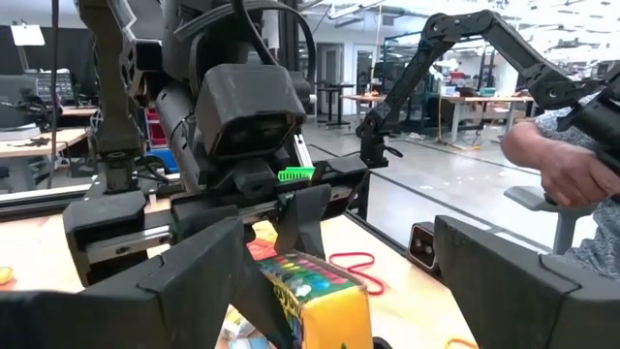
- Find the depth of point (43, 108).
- 194.2 cm
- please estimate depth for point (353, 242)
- 45.8 cm
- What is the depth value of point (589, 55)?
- 447.2 cm
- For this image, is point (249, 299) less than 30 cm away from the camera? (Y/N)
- Y
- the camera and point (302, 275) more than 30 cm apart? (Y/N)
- N
